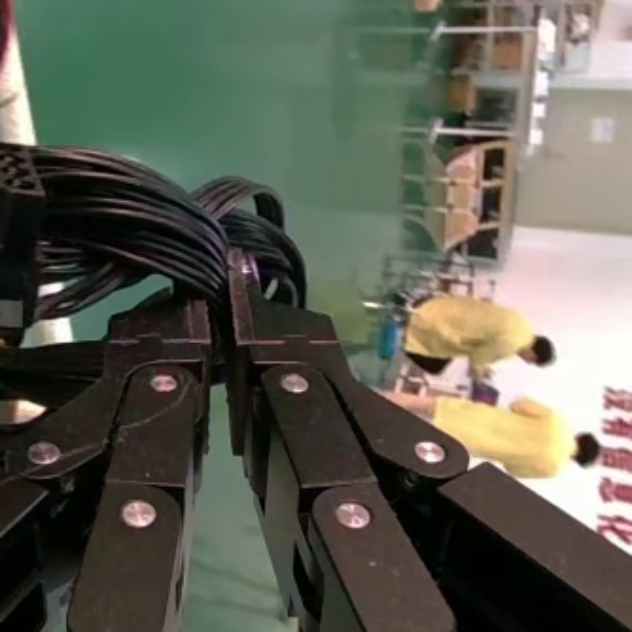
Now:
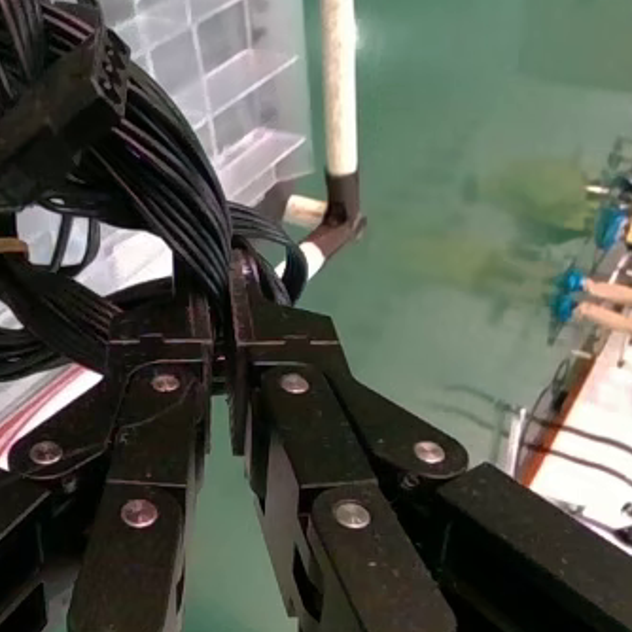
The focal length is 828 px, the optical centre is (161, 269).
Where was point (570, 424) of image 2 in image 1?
hidden
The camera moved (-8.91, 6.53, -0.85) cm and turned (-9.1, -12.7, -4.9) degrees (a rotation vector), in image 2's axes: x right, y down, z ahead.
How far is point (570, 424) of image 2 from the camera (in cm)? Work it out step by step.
Same point in image 1: hidden, so can't triangulate
Estimated depth ~ 536.8 cm
